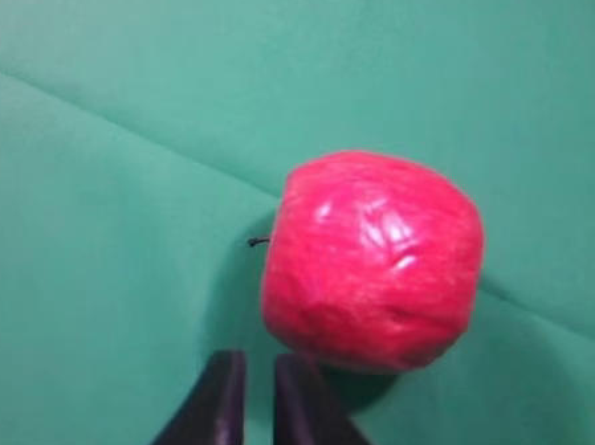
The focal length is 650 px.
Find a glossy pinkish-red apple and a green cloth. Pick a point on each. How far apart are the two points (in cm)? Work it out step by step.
Glossy pinkish-red apple: at (371, 278), depth ≈ 19.2 cm
Green cloth: at (80, 94), depth ≈ 28.7 cm
Difference across the image ≈ 13.2 cm
Depth difference = 28.7 - 19.2 = 9.5 cm
Straight-line distance = √(difference across the image² + depth difference²) = √(13.2² + 9.5²) = 16.3 cm
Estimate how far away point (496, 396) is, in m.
0.26
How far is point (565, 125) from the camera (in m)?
0.28
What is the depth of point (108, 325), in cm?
26.6
